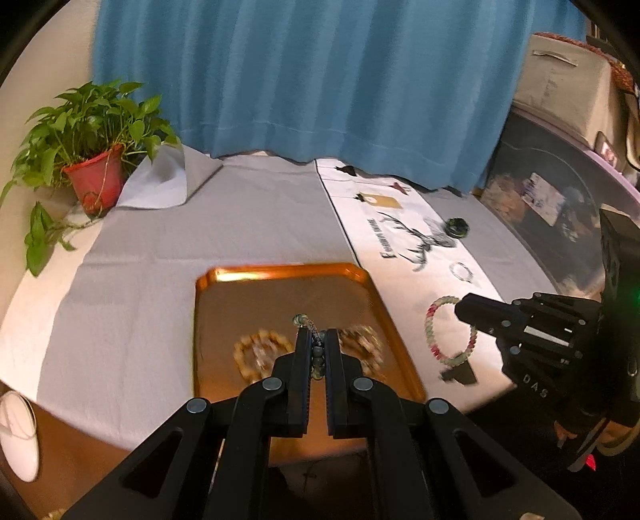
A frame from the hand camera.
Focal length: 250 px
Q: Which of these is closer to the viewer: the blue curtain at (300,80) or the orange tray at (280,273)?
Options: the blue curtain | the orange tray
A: the orange tray
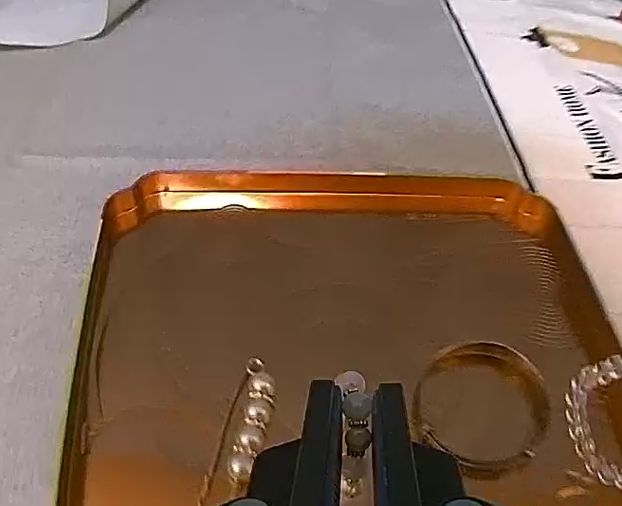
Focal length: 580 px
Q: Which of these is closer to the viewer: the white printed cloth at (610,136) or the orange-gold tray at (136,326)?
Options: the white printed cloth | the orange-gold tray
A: the orange-gold tray
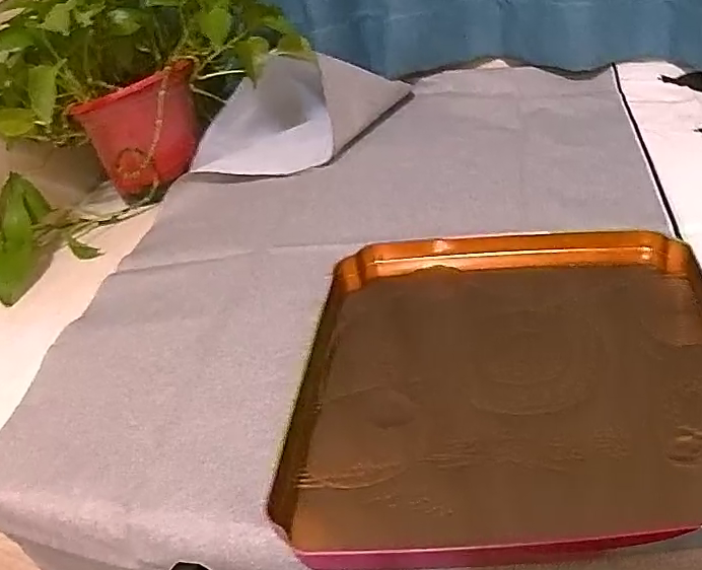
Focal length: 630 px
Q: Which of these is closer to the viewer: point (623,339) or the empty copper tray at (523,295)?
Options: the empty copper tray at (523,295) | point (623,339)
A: point (623,339)
